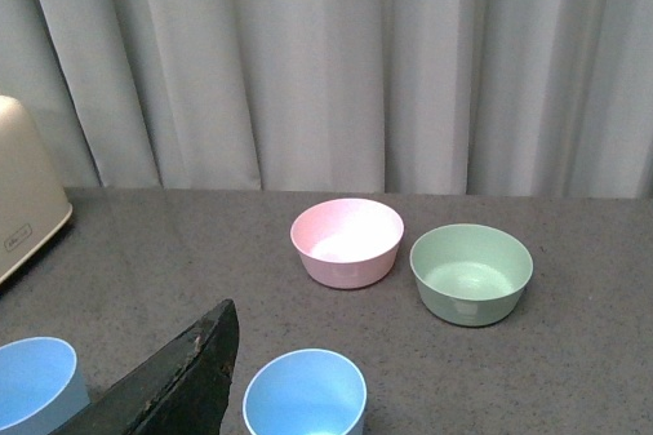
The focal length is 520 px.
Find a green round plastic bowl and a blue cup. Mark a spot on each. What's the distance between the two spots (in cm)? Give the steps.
Green round plastic bowl: pixel (470, 269), depth ≈ 55.1 cm
Blue cup: pixel (305, 402), depth ≈ 37.1 cm
Difference in the image plane ≈ 16.2 cm
Depth difference = 55.1 − 37.1 = 18.0 cm
Distance = √(difference in the image plane² + depth difference²) = √(16.2² + 18.0²) = 24.2 cm
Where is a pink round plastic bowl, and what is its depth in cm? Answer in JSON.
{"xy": [345, 238], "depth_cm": 60.2}
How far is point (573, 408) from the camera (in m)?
0.409
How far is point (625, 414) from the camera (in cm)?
40.2
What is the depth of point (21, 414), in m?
0.369
